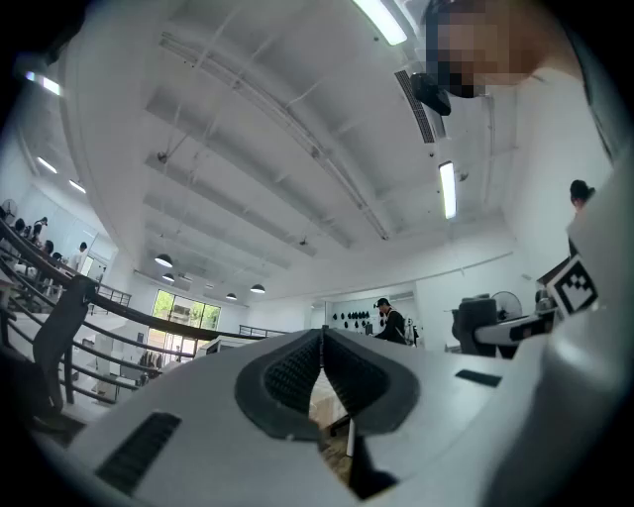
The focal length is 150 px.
The surface at <292, 144> lies at roughly 6.8 feet from the camera.
The segment joining the surface at <275, 239> and the surface at <454, 253> has a length of 15.7 feet.
Straight-line distance, the surface at <303, 164> to the surface at <438, 244>: 11.0 feet.
As the crow flies, the surface at <292, 144> to the surface at <216, 132> is 4.5 feet.
The distance from the camera to the surface at <422, 300> is 9.3 feet.
In camera coordinates, the surface at <454, 253> has a depth of 8.5 feet.
